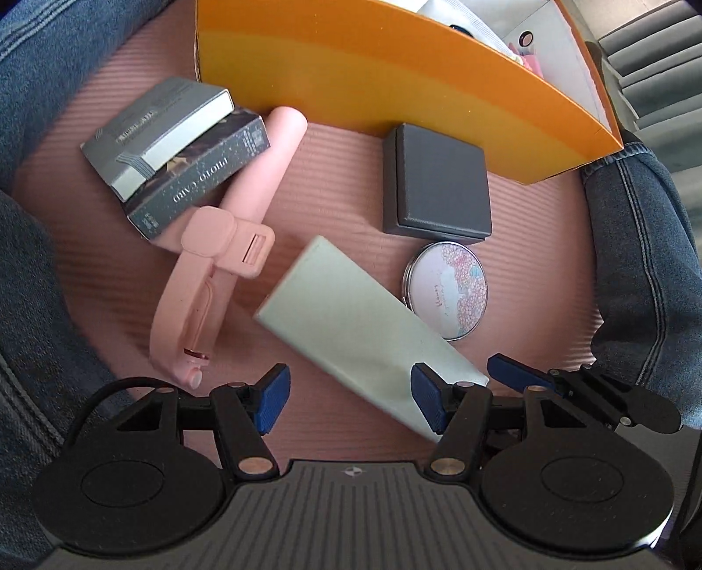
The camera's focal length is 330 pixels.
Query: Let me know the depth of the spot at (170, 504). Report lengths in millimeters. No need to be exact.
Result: 44 millimetres
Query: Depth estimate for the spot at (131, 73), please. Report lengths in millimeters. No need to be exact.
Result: 165 millimetres
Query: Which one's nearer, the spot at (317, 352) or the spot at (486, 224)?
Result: The spot at (317, 352)
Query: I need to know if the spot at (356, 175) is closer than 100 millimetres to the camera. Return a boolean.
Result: False
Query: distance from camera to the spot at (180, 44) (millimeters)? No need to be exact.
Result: 178 millimetres
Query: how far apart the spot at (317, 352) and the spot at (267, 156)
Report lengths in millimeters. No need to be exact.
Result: 115 millimetres
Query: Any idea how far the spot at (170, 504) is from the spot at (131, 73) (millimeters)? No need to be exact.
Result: 276 millimetres
